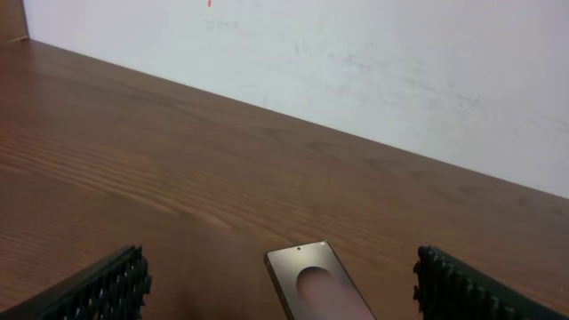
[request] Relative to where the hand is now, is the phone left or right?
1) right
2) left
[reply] 1
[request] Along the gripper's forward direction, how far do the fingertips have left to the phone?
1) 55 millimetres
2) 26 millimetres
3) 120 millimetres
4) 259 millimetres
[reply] 3
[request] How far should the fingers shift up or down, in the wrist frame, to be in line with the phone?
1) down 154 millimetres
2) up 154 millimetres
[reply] 1
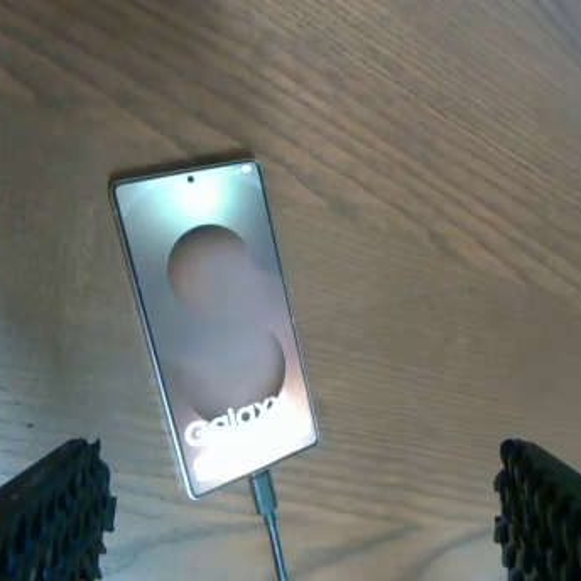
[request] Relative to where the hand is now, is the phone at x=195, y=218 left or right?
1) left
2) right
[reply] 1
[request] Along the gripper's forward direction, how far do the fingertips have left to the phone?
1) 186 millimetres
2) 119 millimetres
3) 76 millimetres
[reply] 1
